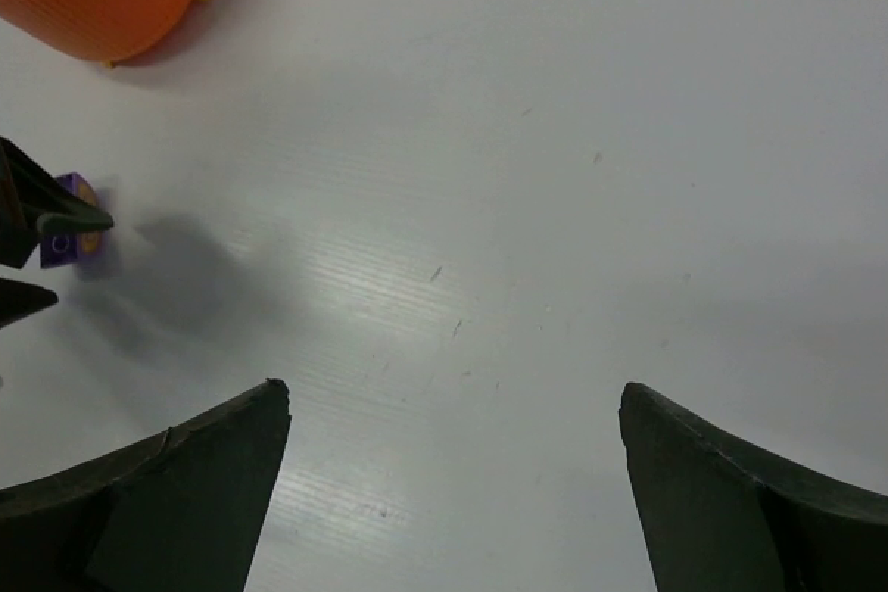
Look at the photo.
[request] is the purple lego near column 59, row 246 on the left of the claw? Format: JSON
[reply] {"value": true}
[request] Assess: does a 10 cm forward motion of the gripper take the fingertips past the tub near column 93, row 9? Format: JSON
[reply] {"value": false}
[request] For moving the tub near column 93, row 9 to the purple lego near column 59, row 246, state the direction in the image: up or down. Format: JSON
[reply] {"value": "down"}
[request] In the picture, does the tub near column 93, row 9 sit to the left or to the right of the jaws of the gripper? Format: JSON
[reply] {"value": "left"}
